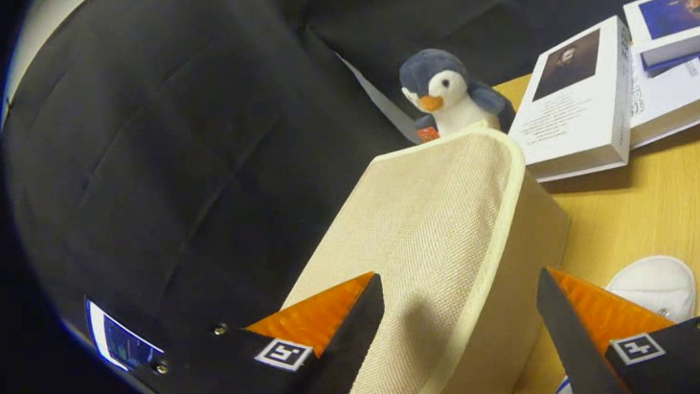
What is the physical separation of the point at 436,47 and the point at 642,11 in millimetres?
582

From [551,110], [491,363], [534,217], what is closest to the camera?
[491,363]

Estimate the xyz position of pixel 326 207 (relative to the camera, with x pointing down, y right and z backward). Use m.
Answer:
(0.041, -0.083, -1.062)

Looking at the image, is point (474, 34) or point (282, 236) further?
point (282, 236)

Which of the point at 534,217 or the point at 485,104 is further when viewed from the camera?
the point at 485,104

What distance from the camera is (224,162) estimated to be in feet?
3.14

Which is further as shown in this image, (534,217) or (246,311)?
(246,311)

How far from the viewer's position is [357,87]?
1088mm

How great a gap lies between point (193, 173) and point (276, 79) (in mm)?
444

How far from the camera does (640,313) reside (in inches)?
2.74

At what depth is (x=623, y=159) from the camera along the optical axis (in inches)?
7.65

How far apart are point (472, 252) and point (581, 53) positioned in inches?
14.93

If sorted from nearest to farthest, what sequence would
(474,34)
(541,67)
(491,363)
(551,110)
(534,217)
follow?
(491,363) → (534,217) → (551,110) → (541,67) → (474,34)

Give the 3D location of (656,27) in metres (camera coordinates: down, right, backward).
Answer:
(-0.216, 0.326, -0.171)

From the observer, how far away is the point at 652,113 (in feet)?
0.60

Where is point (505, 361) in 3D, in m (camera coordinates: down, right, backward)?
(0.167, 0.111, -0.210)

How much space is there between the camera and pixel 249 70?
959mm

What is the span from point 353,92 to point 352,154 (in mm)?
260

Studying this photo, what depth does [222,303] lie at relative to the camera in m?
0.94

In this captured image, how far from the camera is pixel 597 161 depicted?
0.22 m

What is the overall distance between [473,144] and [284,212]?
865 mm

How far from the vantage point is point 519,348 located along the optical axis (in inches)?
8.68

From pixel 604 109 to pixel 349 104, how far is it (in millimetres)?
943
